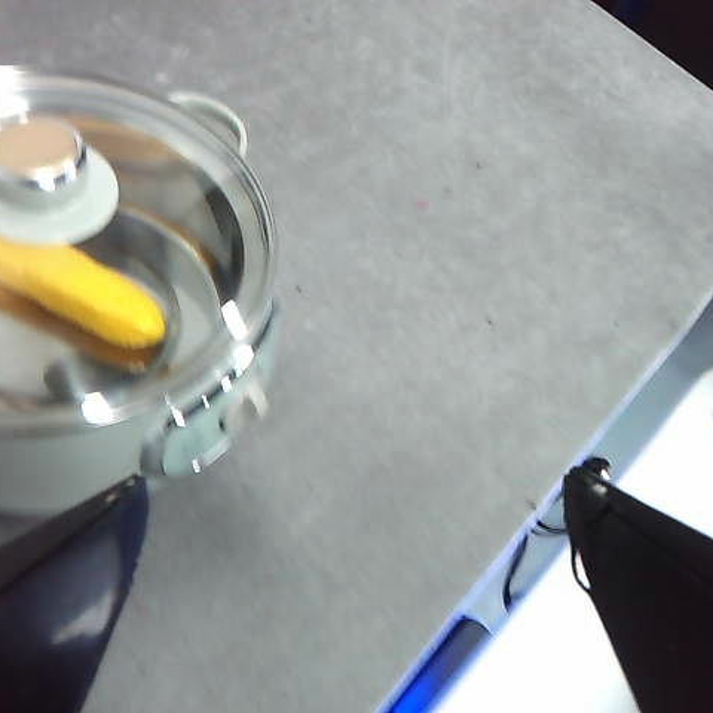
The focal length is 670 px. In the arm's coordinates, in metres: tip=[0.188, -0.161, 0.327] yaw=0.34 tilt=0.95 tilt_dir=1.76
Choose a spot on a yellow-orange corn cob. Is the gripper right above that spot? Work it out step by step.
Yellow-orange corn cob: at (64, 285)
Going straight down, the gripper lands at: (246, 695)
Offset right in the picture ≈ -0.133 m
Offset up in the picture ≈ 0.207 m
Picture right, in the arm's axes = (cos(yaw), sin(yaw)) = (cos(0.34), sin(0.34)) = (0.943, 0.333)
Picture up, in the arm's axes = (-sin(yaw), cos(yaw)) = (-0.333, 0.943)
Move = offset right × picture right + offset up × picture up = -0.133 × (0.943, 0.333) + 0.207 × (-0.333, 0.943) = (-0.194, 0.151) m
Target = tip + move = (0.188, -0.161) + (-0.194, 0.151) = (-0.006, -0.010) m
Distance to move = √((-0.194)² + 0.151²) = 0.246 m
Lined up (within 0.02 m)? 0.246 ≥ 0.02, so no
